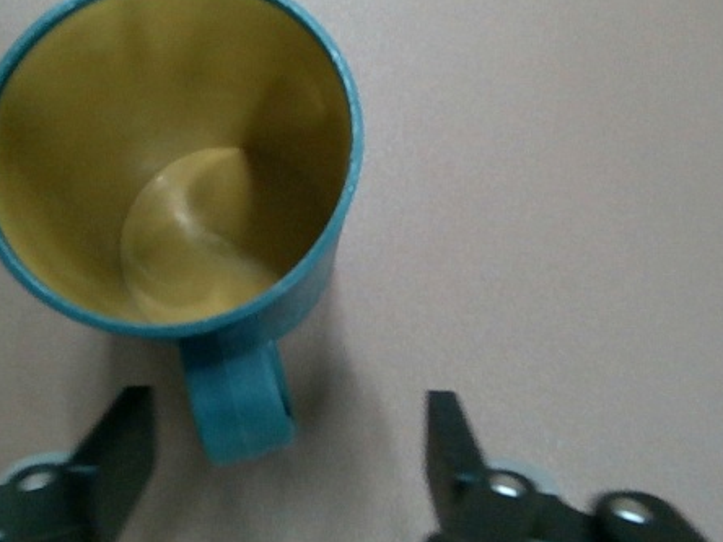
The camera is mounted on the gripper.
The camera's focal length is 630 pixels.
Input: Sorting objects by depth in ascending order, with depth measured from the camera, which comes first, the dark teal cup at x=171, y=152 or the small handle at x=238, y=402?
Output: the small handle
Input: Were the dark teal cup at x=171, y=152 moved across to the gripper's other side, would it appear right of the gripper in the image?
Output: yes
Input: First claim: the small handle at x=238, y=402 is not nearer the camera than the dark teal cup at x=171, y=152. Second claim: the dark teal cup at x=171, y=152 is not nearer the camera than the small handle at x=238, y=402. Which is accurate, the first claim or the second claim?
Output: the second claim
